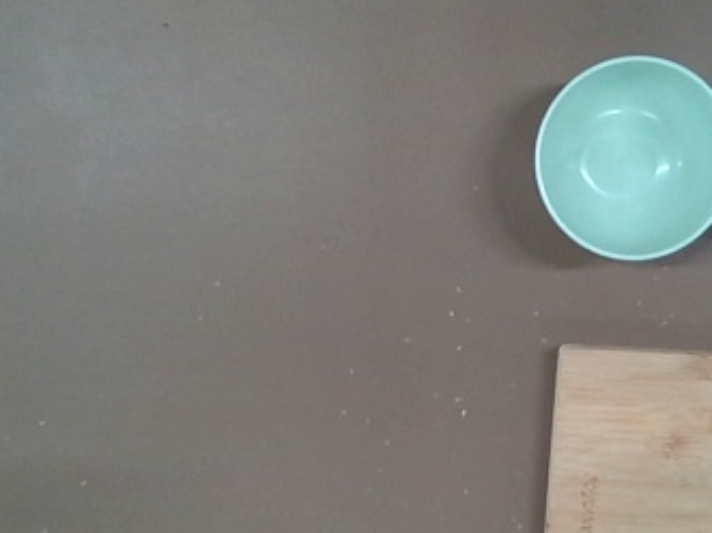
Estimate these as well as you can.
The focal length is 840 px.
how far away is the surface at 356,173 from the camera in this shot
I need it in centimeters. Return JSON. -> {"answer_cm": 55.5}
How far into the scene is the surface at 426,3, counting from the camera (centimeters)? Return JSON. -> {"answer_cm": 53.9}
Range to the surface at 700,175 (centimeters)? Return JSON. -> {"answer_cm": 49.1}
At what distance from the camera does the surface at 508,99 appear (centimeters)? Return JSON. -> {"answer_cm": 53.6}
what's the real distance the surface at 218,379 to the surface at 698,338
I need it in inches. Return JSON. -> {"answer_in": 12.8}
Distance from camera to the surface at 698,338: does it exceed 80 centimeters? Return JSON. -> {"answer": false}
